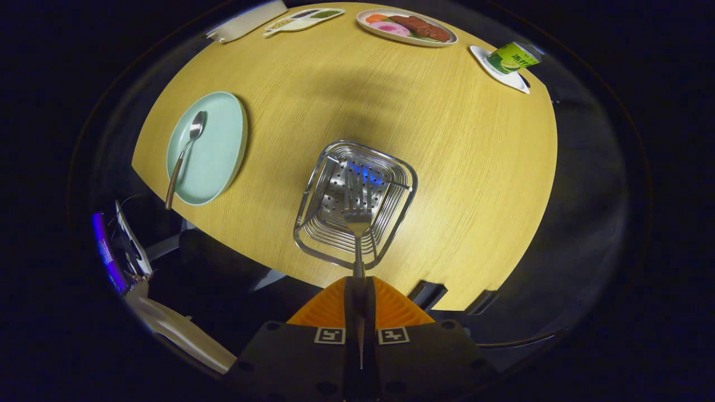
round pale wooden table position in the image: x=458, y=184
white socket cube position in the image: can't see any white socket cube
